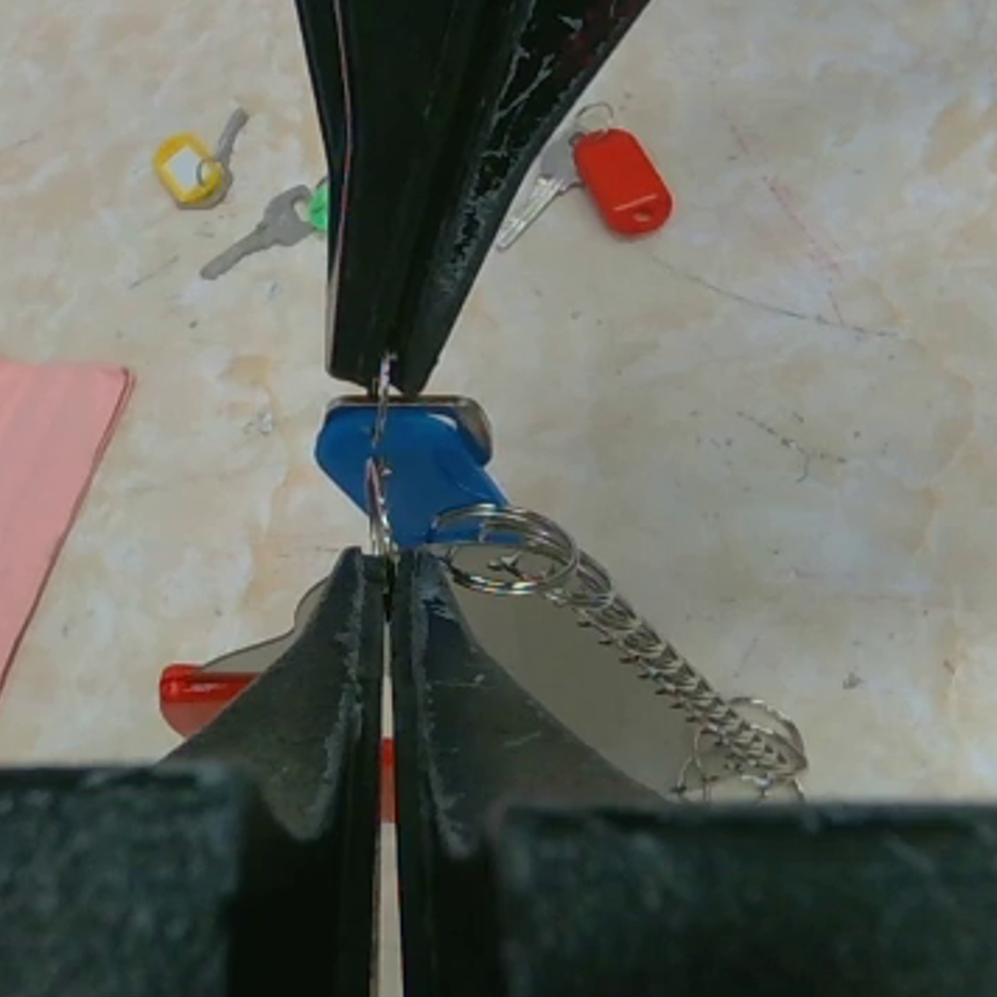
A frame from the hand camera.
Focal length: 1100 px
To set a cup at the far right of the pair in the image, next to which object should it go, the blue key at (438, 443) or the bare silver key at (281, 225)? the blue key
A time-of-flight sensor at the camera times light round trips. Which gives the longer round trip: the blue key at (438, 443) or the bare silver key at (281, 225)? the bare silver key
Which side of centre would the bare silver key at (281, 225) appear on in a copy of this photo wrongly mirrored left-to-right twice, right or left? left
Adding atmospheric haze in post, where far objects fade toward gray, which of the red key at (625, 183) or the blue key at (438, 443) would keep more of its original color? the blue key
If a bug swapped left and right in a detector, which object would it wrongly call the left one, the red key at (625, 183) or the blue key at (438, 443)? the red key
